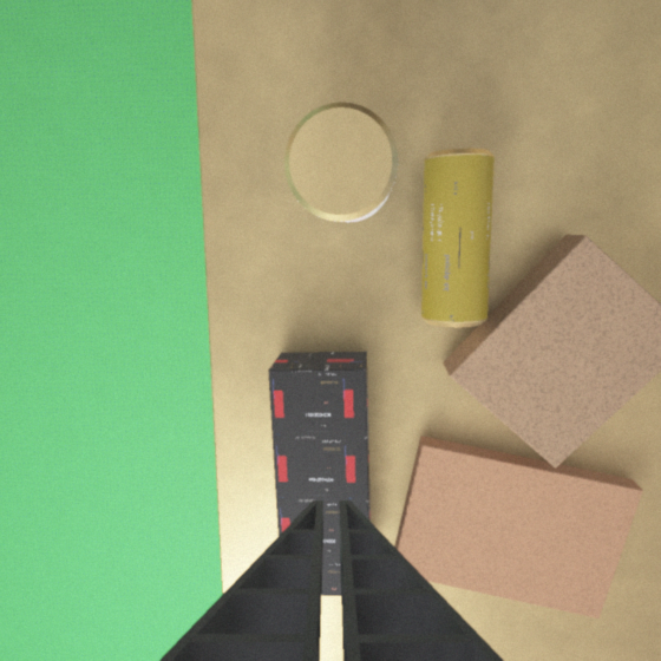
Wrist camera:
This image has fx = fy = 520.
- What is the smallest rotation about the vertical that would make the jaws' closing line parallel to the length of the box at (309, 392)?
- Roughly 88 deg.
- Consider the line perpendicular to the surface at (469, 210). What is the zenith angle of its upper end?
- Roughly 11 deg.
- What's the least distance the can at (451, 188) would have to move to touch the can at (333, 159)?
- Roughly 2.3 cm.
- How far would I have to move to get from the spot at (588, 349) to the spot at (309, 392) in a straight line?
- Roughly 22.3 cm.
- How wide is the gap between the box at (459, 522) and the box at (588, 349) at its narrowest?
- Roughly 1.2 cm.
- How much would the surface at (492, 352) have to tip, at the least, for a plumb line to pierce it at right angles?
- Roughly 0 deg.
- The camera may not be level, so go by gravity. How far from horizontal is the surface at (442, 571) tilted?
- Roughly 0 deg.
